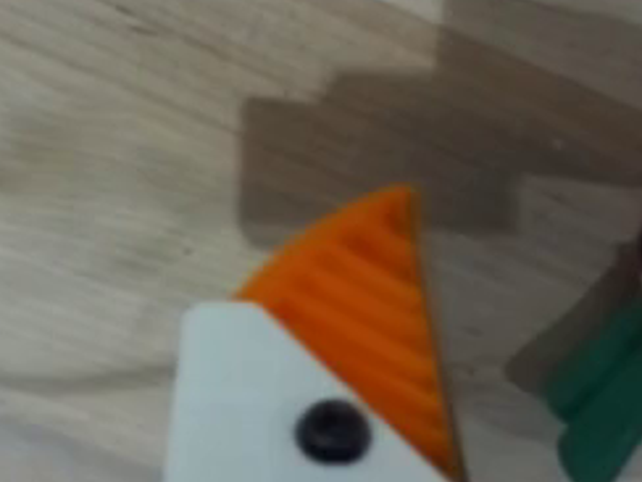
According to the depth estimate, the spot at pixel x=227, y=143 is 20.8 cm from the camera.
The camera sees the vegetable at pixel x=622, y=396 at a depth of 22.2 cm.
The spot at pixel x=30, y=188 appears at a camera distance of 21.4 cm.
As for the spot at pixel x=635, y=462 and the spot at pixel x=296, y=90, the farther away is the spot at pixel x=635, y=462.
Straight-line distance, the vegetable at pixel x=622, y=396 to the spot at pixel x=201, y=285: 10.0 cm.
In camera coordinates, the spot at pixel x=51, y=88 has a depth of 20.4 cm.
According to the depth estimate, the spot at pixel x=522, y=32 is 19.5 cm from the camera.
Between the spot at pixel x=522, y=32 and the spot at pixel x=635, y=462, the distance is 11.3 cm.
